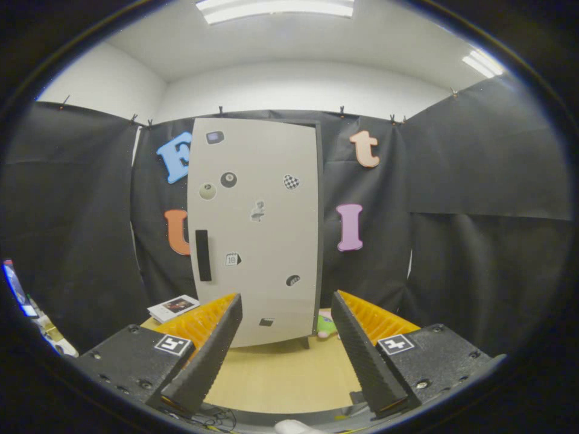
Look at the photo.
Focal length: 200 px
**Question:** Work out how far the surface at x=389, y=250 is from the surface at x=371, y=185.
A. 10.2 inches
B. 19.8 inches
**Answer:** B.

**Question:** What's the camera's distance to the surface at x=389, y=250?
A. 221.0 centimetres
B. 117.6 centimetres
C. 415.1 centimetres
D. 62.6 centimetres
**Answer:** B.

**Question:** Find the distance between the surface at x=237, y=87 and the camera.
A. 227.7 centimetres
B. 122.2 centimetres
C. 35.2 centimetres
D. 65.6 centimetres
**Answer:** B.

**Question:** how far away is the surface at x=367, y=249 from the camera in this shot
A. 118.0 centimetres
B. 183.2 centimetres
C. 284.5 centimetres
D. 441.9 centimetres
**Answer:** A.

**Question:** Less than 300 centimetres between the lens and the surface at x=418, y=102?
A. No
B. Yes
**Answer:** B.

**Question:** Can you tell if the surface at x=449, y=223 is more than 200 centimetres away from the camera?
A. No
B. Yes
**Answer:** A.

